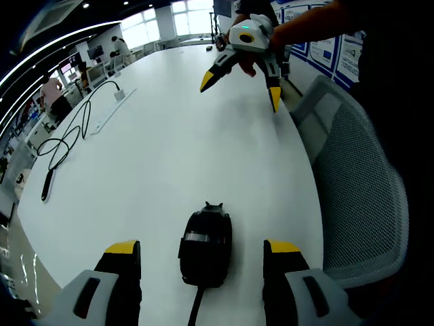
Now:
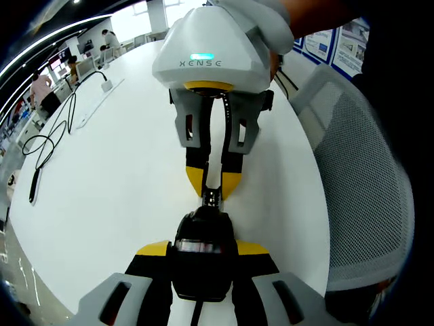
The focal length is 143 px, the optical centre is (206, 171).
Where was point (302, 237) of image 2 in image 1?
[297, 236]
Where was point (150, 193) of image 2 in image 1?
[163, 194]
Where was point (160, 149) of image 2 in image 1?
[172, 156]
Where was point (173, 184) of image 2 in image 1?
[184, 187]
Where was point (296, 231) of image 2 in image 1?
[292, 231]
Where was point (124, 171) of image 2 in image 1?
[139, 175]
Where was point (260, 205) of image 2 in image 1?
[258, 206]
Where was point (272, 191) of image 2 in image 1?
[270, 194]
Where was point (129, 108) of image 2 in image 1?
[142, 117]
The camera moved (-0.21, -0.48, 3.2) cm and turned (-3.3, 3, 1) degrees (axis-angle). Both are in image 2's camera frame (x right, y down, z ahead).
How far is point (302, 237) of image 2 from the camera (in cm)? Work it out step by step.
Same point in image 1: (297, 236)
Lens distortion: too large to triangulate
Estimated depth ≈ 15.2 cm
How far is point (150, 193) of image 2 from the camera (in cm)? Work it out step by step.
Same point in image 1: (163, 194)
Lens distortion: too large to triangulate
Estimated depth ≈ 19.4 cm
